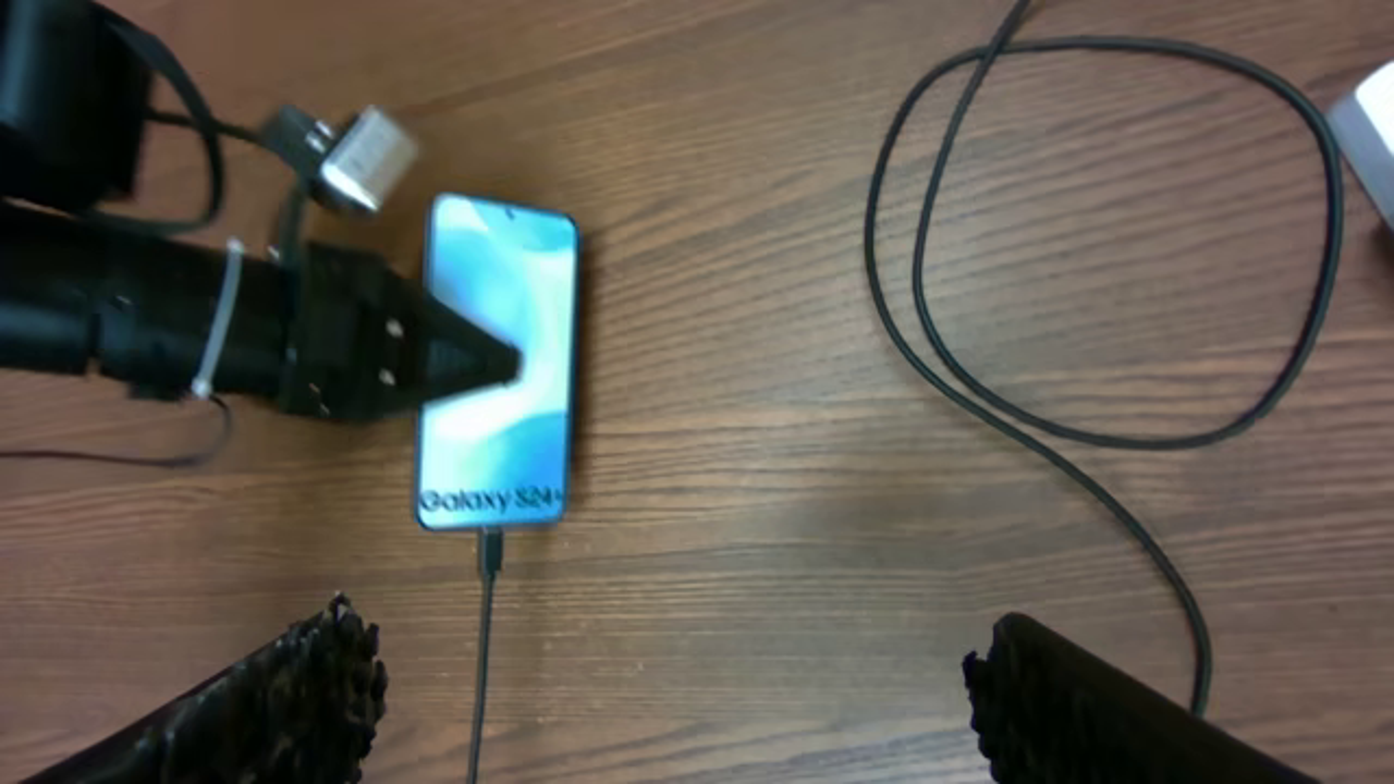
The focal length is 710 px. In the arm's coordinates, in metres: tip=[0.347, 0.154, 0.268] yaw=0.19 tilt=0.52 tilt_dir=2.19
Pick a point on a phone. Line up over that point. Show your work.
Phone: at (502, 247)
Going straight down, the gripper lands at: (817, 478)
Gap right in the picture ≈ -0.142 m
Gap up in the picture ≈ 0.110 m
Picture right, in the arm's axes = (cos(yaw), sin(yaw)) = (cos(0.19), sin(0.19)) = (0.982, 0.189)
Picture up, in the arm's axes = (-sin(yaw), cos(yaw)) = (-0.189, 0.982)
Move = gap right × picture right + gap up × picture up = -0.142 × (0.982, 0.189) + 0.110 × (-0.189, 0.982) = (-0.160, 0.081) m
Goal = tip + move = (0.347, 0.154) + (-0.160, 0.081) = (0.187, 0.235) m
Distance to move = √((-0.160)² + 0.081²) = 0.179 m
Lined up already (within 0.02 m)? 0.179 ≥ 0.02, so no
